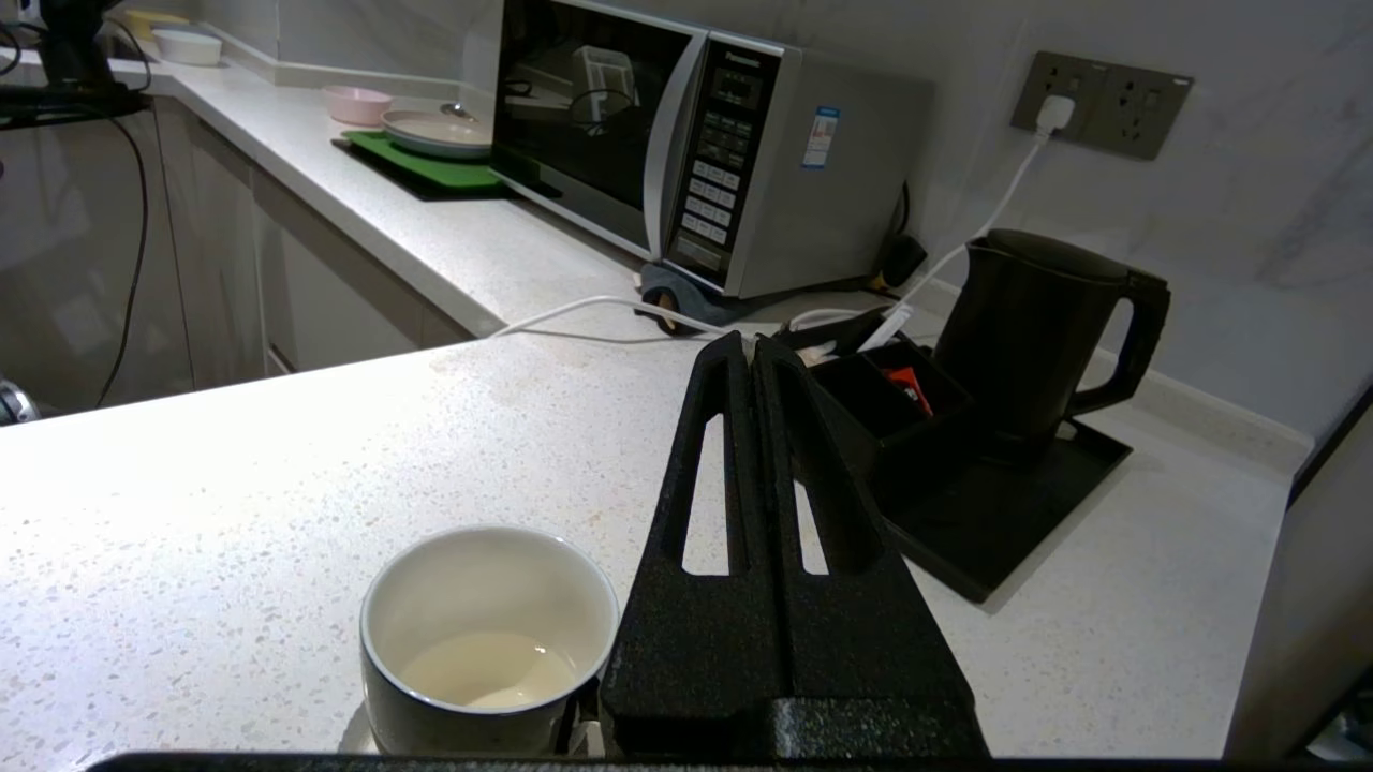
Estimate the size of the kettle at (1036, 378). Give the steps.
True size ≈ 19.2 cm
Endpoints: (1010, 461), (1077, 248)
Size in pixels = √((1077 − 1010)² + (461 − 248)²) = 223 px
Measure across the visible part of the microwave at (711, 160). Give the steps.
True size ≈ 55.7 cm
Endpoints: (496, 113), (897, 201)
Size in pixels = √((897 − 496)² + (201 − 113)²) = 411 px
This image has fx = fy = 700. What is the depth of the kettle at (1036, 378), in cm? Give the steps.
Distance from the camera = focal length × true size ÷ size in pixels = 700 × 19.2 ÷ 223 = 60.3 cm
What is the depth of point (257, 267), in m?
1.246
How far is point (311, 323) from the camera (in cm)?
112.4
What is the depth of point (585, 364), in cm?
63.5
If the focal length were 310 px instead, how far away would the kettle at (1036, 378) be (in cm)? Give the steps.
Distance from the camera = focal length × true size ÷ size in pixels = 310 × 19.2 ÷ 223 = 26.7 cm
